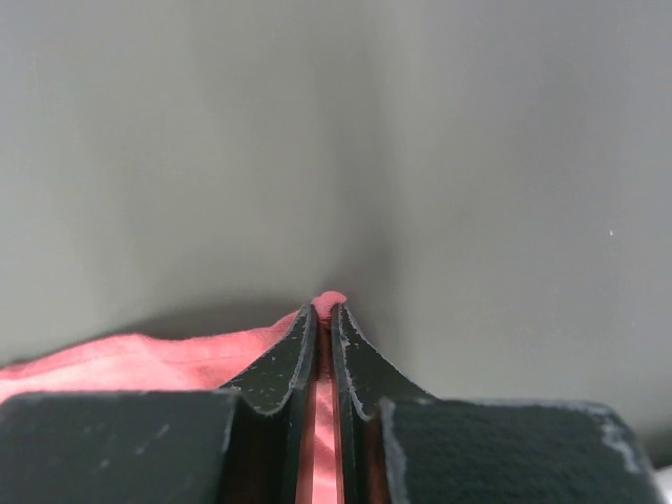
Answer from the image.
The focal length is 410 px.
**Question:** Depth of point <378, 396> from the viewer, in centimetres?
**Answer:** 7.5 cm

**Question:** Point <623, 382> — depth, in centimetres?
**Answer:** 13.7 cm

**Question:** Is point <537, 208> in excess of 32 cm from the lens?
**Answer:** no

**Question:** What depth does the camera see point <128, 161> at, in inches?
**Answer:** 6.2 in

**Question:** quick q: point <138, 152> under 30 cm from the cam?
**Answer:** yes

